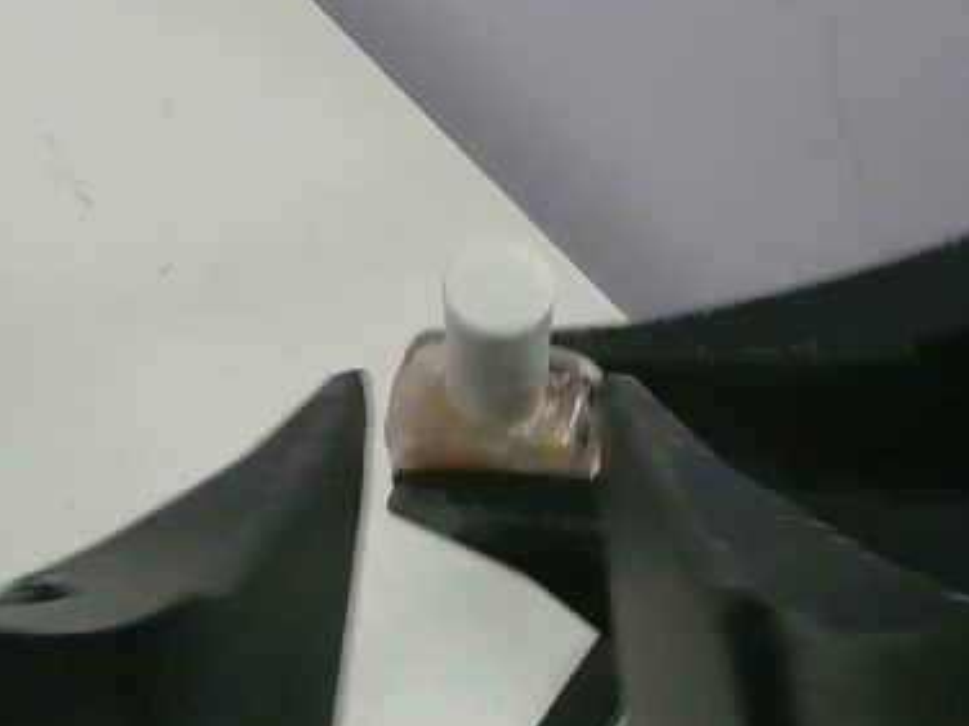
<question>How far should you strafe to line up with the white cap located at <501, 287> (inches)?</question>
<answer>right by 0.1</answer>
<question>Distance the end effector must still advance to draw even with the white cap located at <501, 287> (inches)?</question>
<answer>0.3</answer>
<question>What's the range from the camera to the bottle located at <483, 392> (inches)?</question>
<answer>6.1</answer>
